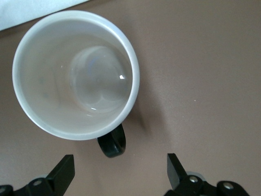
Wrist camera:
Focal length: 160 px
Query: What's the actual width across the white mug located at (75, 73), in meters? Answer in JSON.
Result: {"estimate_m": 0.095}
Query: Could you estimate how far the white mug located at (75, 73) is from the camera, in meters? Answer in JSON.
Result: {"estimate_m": 0.201}
